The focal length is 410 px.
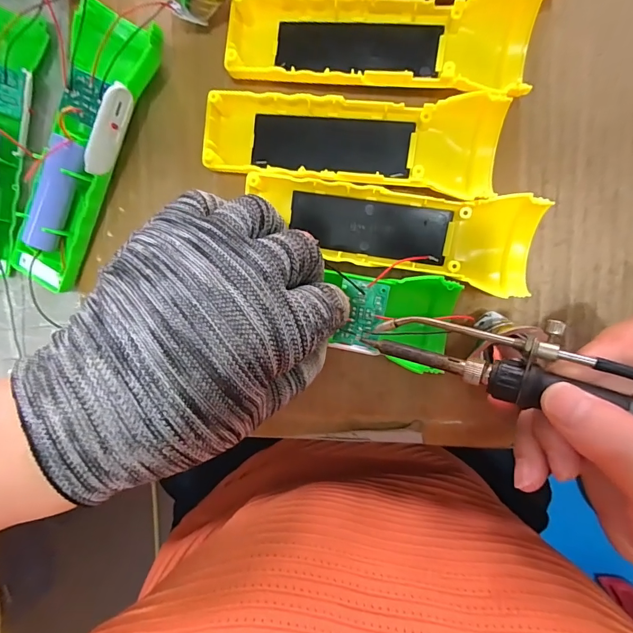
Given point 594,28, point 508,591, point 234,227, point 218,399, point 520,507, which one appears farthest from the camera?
point 520,507

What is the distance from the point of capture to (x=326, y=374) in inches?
10.10

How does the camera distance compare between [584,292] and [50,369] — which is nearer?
[50,369]

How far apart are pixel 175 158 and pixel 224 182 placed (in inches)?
1.37

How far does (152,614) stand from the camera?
0.600ft

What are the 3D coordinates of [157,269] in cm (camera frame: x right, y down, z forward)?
(-5.6, -1.6, 14.5)

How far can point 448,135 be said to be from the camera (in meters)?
0.238

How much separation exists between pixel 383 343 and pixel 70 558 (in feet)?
1.625

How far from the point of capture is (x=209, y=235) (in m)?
0.156

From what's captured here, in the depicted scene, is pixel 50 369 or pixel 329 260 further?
pixel 329 260

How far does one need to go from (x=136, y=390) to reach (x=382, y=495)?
0.181m

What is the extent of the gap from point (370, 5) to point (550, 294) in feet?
0.620

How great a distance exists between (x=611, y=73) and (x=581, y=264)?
10.5 cm

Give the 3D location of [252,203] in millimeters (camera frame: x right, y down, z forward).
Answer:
(-27, -47, 174)

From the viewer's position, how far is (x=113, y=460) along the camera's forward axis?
0.145m

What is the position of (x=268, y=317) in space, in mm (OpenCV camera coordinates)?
(-17, 1, 142)

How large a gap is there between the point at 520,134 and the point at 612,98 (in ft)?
0.167

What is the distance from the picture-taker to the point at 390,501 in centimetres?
25.1

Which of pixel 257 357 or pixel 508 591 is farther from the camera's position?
pixel 508 591

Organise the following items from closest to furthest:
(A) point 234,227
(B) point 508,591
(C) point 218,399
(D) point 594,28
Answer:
(C) point 218,399
(A) point 234,227
(B) point 508,591
(D) point 594,28

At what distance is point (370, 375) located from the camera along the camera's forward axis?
254 mm

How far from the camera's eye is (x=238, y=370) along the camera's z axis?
0.138m

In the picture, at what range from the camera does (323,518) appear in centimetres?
22.1
